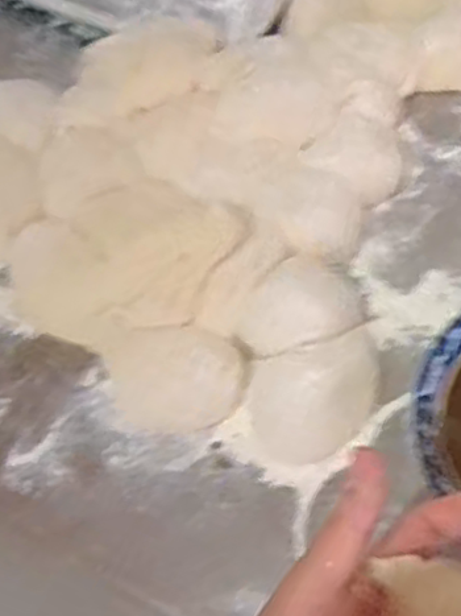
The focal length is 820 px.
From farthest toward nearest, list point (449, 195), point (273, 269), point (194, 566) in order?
point (449, 195), point (273, 269), point (194, 566)

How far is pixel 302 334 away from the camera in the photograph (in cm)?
48.7

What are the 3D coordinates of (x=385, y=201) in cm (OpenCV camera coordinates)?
(10.9, -7.3, 57.2)

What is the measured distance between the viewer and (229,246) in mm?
527

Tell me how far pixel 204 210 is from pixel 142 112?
100mm

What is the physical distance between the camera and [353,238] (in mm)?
554

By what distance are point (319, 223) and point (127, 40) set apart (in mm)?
217

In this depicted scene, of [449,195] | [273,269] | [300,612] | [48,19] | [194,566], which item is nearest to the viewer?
[300,612]

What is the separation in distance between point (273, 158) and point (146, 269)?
0.119 metres

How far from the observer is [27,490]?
494 mm

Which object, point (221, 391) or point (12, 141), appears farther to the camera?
point (12, 141)

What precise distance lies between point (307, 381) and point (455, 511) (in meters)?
0.162

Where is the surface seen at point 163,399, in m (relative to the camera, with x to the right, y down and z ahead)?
(-0.040, 0.057, 0.505)

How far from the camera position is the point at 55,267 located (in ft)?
1.819

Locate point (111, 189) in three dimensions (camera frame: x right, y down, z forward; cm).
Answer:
(-7.6, -7.6, 55.7)

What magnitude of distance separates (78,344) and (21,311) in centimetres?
5.1

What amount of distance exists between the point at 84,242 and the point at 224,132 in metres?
0.124

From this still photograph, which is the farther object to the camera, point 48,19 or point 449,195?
point 48,19

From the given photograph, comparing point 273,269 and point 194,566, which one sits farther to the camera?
point 273,269

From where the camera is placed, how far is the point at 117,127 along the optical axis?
59.3 centimetres

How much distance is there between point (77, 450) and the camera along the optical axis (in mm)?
501

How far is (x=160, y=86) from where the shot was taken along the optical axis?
611mm

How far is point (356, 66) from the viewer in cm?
61.0
